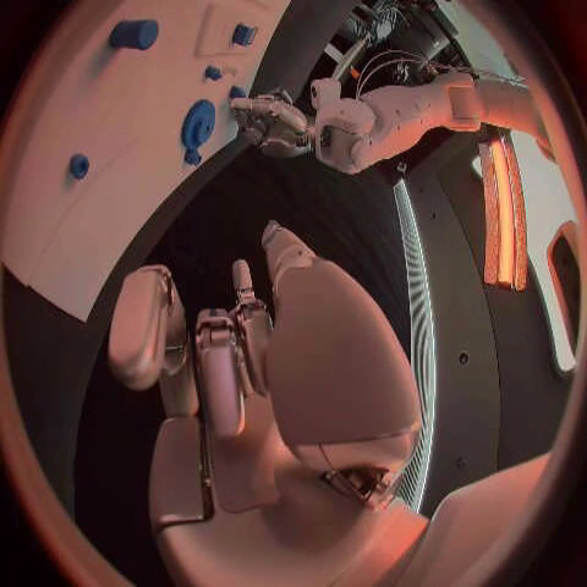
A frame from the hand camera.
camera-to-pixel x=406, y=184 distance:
203.9 cm
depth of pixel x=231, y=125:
25.4 cm
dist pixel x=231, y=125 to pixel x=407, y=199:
266.5 cm
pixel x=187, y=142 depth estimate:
15.9 cm
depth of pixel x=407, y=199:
193.7 cm
